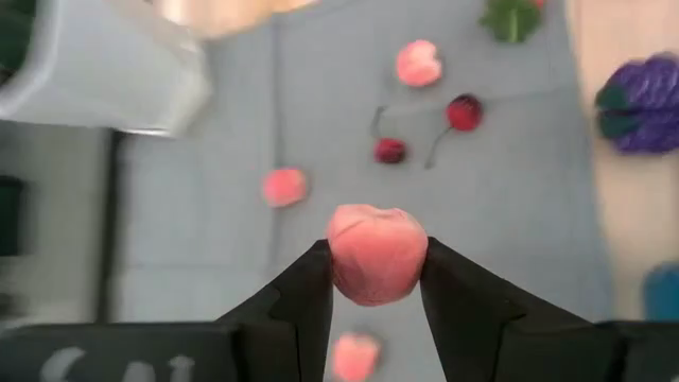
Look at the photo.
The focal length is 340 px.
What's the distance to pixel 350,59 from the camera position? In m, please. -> 0.288
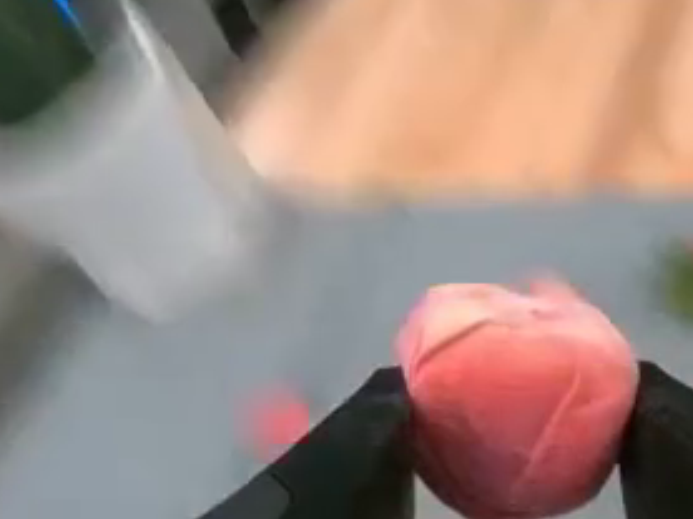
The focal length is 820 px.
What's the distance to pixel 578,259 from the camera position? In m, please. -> 0.404
